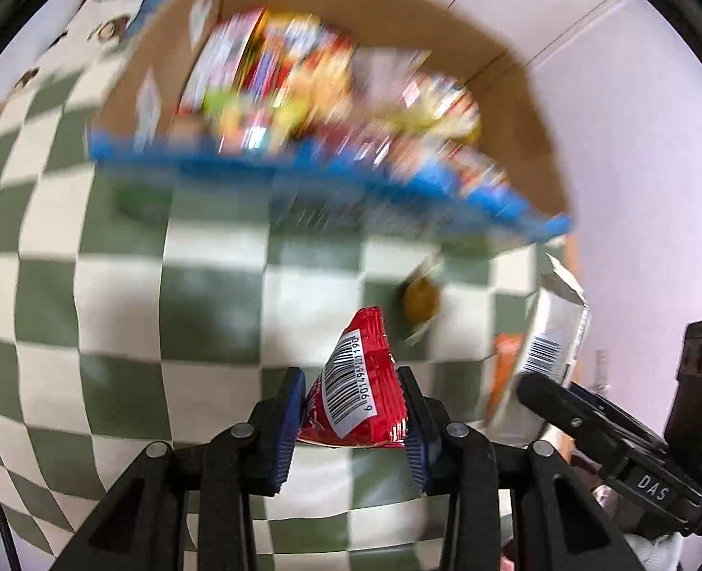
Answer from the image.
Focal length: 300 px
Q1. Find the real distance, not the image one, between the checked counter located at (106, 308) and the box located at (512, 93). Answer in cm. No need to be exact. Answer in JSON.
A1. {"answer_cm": 43}

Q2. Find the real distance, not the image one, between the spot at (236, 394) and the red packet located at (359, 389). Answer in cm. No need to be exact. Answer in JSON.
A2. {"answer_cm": 15}

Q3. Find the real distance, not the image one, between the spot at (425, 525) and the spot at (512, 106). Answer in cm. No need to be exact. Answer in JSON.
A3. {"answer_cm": 48}

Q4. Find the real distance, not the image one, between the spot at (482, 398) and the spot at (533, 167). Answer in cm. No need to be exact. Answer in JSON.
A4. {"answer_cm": 25}

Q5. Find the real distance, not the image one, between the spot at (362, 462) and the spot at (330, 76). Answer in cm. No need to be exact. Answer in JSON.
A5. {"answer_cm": 35}

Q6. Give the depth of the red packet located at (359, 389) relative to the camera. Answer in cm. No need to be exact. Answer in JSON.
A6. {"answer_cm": 9}

